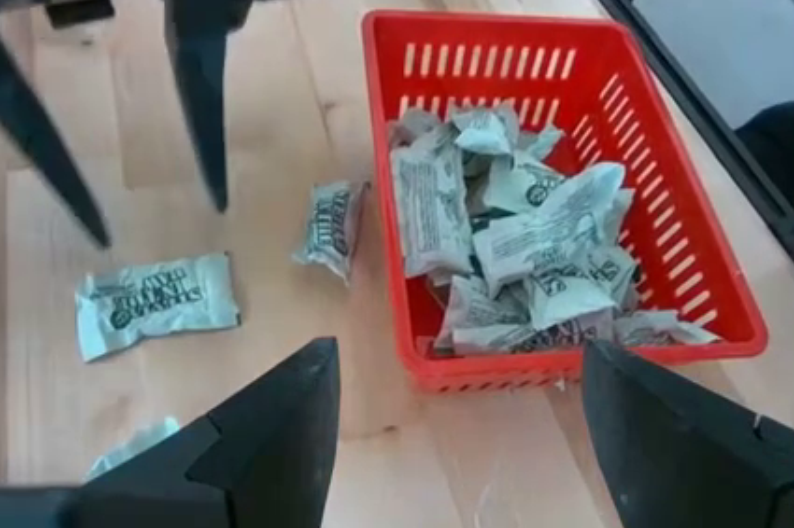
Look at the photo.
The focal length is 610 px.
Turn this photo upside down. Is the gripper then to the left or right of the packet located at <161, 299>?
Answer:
Left.
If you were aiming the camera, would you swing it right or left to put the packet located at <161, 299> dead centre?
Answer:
Left.
